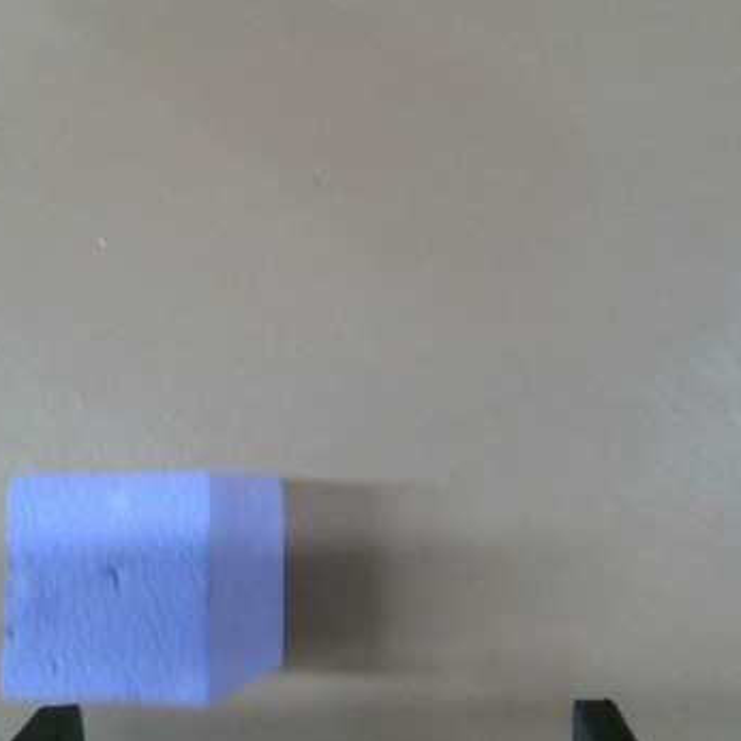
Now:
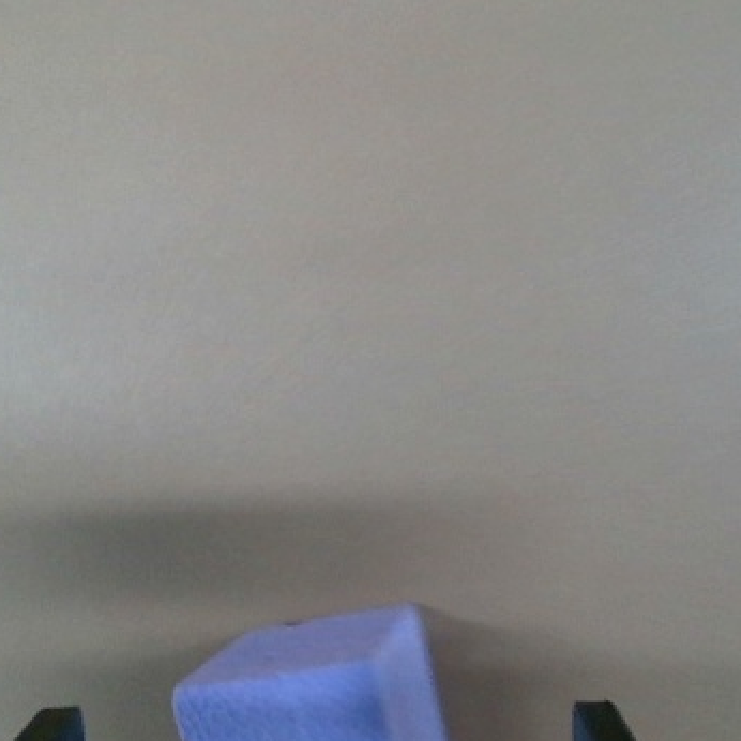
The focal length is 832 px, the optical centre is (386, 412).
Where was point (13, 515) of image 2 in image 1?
out of view
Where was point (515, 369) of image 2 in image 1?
out of view
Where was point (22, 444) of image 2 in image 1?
out of view
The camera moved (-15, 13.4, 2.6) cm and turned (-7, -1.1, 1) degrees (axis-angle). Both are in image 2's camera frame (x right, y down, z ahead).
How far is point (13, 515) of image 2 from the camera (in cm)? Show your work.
In image 1: out of view, so can't triangulate
Depth ~ 30.2 cm
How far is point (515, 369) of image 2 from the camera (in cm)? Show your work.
In image 1: out of view, so can't triangulate
Depth ~ 26.2 cm
